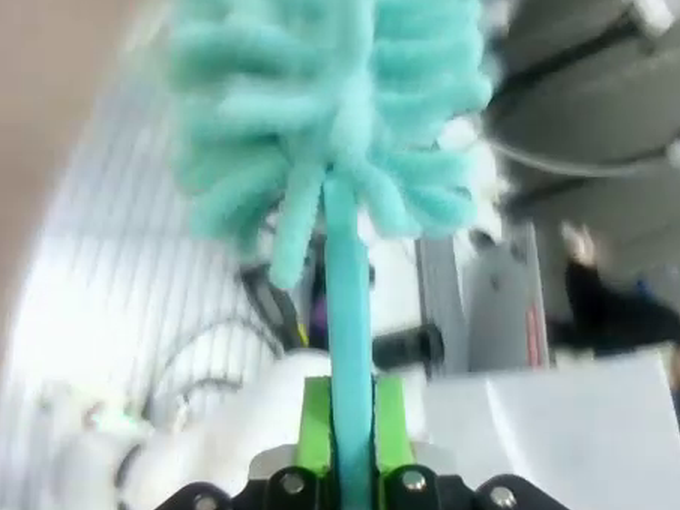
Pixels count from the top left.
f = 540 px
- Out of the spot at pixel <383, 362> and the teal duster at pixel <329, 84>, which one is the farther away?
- The spot at pixel <383, 362>.
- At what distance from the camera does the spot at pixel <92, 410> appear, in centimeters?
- The spot at pixel <92, 410> sits about 61.0 centimeters away.
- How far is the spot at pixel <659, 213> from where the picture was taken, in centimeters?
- It's about 240.0 centimeters away.
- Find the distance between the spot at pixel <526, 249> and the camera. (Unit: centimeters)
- It's about 106.6 centimeters away.
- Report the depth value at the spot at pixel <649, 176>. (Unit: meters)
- 2.498 meters or so.
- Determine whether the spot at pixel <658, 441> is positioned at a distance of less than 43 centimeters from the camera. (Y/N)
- N
